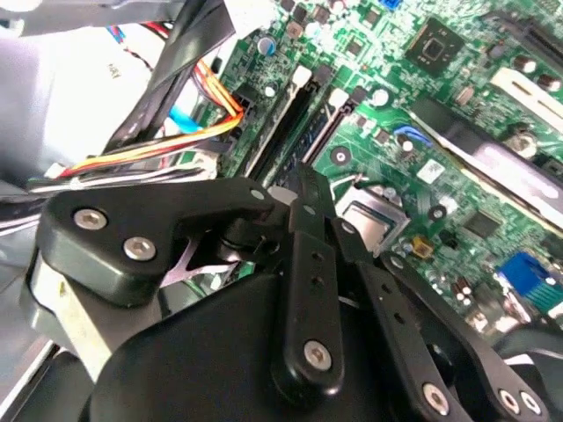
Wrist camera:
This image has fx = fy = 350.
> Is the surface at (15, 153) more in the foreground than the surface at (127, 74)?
no
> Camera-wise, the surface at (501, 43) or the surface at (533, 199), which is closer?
surface at (533, 199)
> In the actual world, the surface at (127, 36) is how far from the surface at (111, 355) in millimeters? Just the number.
128
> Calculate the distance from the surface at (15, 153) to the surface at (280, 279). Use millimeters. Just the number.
228
